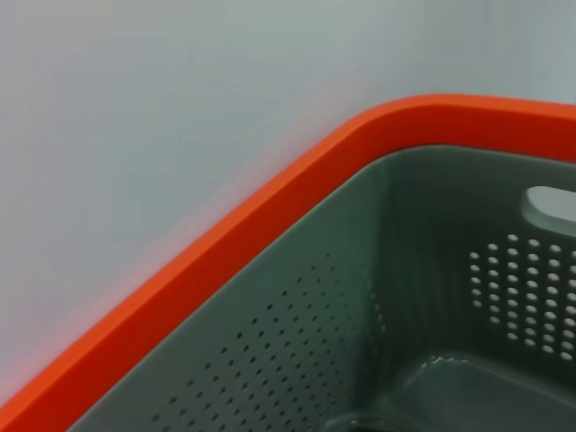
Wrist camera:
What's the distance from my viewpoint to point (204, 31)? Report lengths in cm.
roughly 21.1cm

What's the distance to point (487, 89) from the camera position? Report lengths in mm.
roughly 383mm

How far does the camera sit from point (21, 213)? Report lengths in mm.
roughly 185mm

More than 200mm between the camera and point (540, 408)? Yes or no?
yes

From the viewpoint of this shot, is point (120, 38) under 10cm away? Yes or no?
no

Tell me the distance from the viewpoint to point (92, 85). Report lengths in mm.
roughly 187mm

